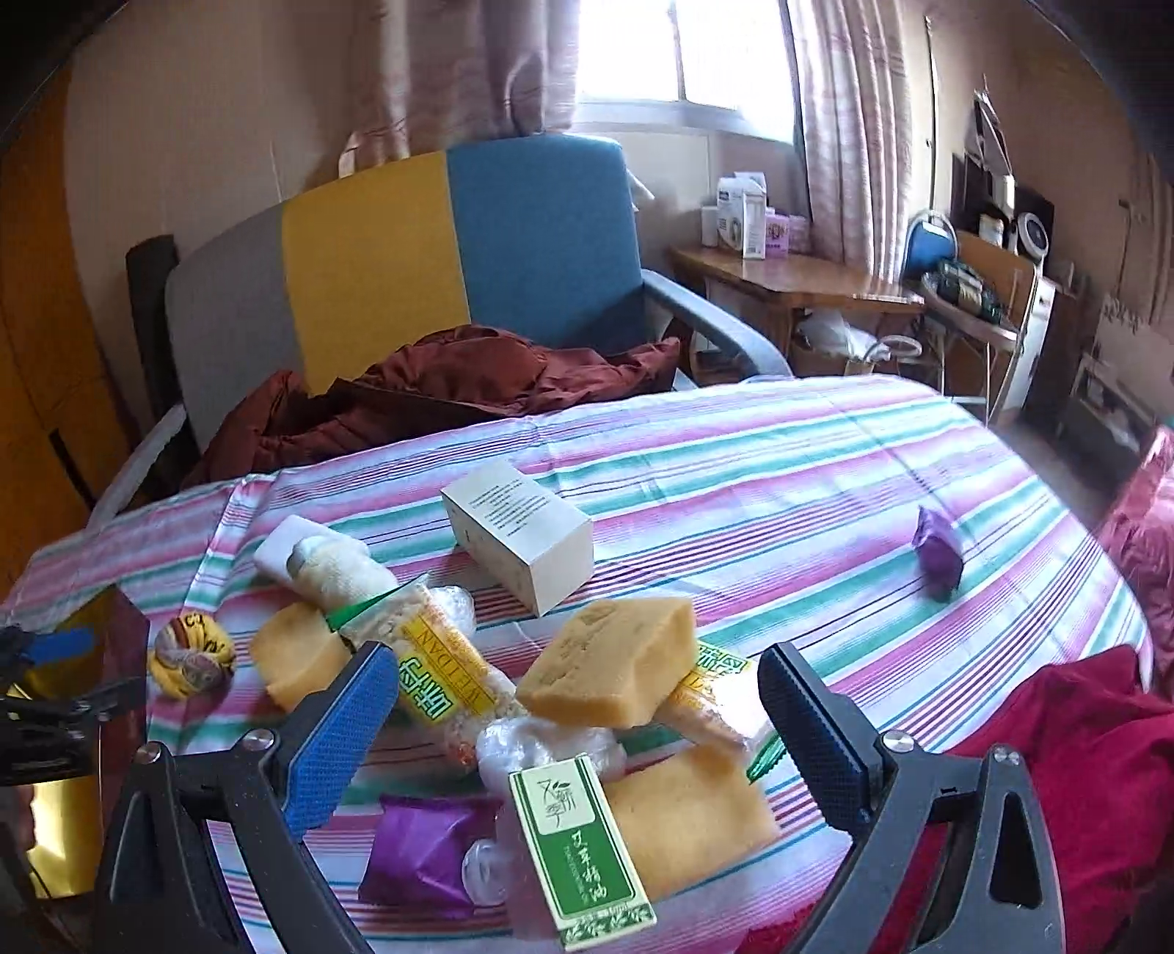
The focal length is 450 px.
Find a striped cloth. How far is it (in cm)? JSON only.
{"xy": [764, 501], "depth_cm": 34.0}
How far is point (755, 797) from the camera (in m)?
0.15
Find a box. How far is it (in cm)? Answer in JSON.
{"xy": [532, 538], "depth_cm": 25.8}
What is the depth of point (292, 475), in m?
0.42
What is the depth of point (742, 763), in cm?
15.9
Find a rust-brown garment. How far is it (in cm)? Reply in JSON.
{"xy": [462, 376], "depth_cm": 52.4}
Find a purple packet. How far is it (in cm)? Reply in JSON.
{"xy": [935, 541], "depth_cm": 25.1}
